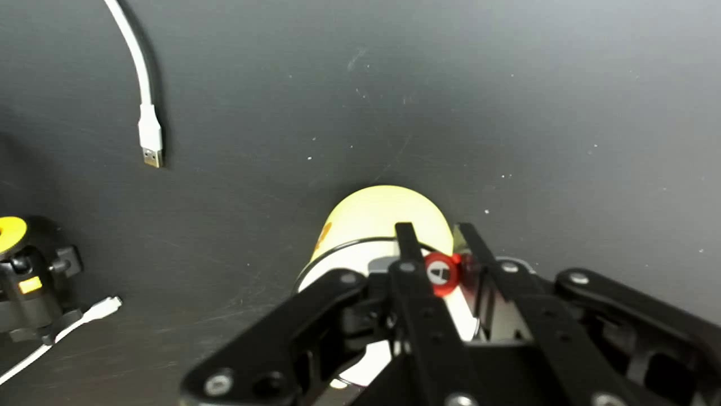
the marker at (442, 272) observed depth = 15.7 cm.
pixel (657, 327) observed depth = 9.9 cm.
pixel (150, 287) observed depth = 32.2 cm.
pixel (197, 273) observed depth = 31.3 cm.
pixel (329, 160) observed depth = 26.9 cm.
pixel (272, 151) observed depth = 26.9 cm.
